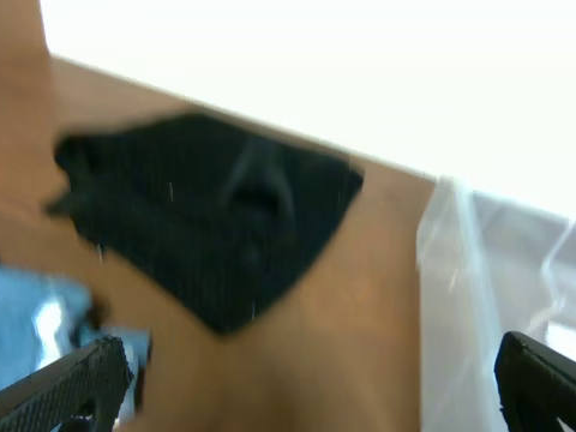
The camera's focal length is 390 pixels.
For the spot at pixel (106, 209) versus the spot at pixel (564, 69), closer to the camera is the spot at pixel (106, 209).
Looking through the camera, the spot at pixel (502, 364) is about 3.7 inches away.
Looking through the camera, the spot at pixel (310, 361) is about 12.9 inches away.
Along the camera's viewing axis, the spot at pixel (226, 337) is 12.9 inches out.
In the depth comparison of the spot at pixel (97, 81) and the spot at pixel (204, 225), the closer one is the spot at pixel (204, 225).
